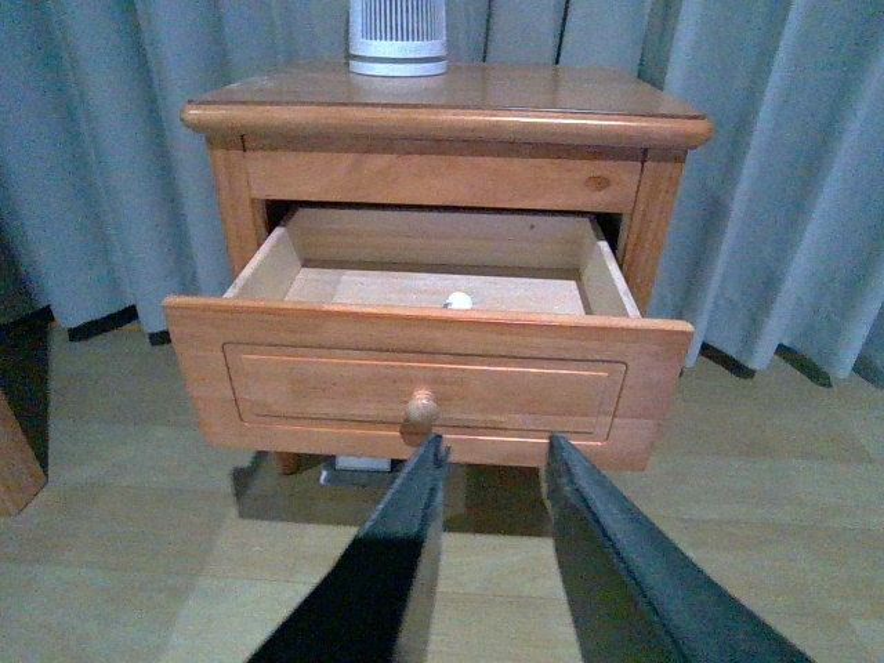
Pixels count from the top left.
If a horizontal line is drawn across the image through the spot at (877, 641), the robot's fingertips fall above it.
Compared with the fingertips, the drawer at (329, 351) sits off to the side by 8.9 cm to the left.
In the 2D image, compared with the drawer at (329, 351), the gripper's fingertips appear lower.
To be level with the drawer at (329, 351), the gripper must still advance 26.3 cm.
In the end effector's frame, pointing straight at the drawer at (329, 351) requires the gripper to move down.
